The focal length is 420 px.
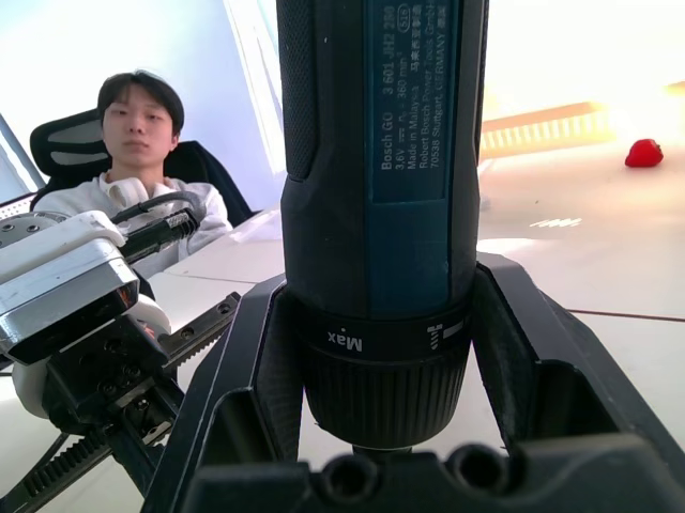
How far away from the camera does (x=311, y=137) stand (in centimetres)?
6.6

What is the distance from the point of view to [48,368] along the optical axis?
0.138 meters

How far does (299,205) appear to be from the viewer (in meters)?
0.072

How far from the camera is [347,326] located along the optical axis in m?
0.074

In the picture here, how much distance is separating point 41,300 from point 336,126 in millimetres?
104

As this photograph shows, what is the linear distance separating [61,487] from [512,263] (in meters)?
0.189

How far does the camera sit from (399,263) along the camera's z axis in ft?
0.226

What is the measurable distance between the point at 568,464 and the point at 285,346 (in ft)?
0.162

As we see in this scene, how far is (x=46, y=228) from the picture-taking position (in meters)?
0.130

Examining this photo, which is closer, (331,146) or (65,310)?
(331,146)

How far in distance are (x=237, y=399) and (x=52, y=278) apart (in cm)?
9.0

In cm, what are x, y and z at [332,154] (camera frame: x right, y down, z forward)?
(-0.2, -1.5, 6.5)

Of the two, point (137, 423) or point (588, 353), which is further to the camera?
point (137, 423)

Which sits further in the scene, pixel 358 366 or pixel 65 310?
pixel 65 310

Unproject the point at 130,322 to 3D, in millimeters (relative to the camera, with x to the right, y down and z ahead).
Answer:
(-79, 25, 154)

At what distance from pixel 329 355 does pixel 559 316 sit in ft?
0.132

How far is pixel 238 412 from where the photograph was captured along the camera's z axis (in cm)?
6.1

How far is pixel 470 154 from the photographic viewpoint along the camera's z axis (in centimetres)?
6.8

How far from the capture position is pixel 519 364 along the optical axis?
63 millimetres

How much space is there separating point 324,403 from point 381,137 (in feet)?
0.183

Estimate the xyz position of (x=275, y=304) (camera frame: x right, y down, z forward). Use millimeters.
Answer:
(-13, 9, 79)
